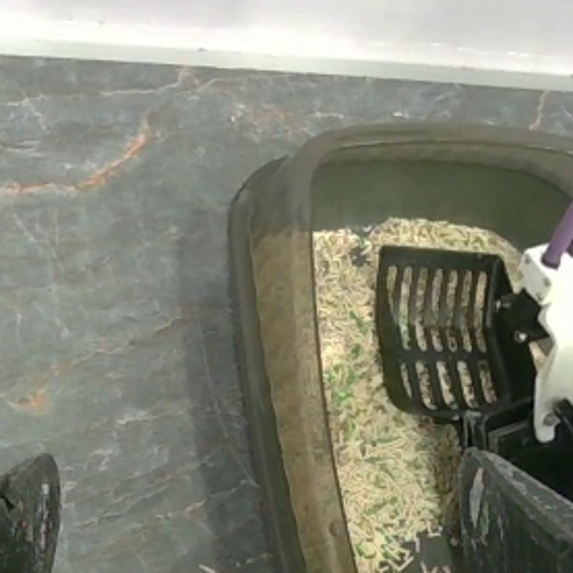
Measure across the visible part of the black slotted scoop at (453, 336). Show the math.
True span ≈ 10.4 cm
Opposite edges: (440, 250), (465, 414)
Span in pixels = √((465 - 440)² + (414 - 250)²) = 166 px
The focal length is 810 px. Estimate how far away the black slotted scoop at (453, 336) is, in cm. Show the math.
Depth = focal length × true span / span in pixels = 810 × 10.4 / 166 = 50.7 cm
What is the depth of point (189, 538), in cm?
45.3
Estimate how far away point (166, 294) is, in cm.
51.5
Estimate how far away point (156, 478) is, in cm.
46.3
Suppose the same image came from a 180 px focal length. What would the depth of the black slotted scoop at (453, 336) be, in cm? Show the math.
Depth = focal length × true span / span in pixels = 180 × 10.4 / 166 = 11.3 cm
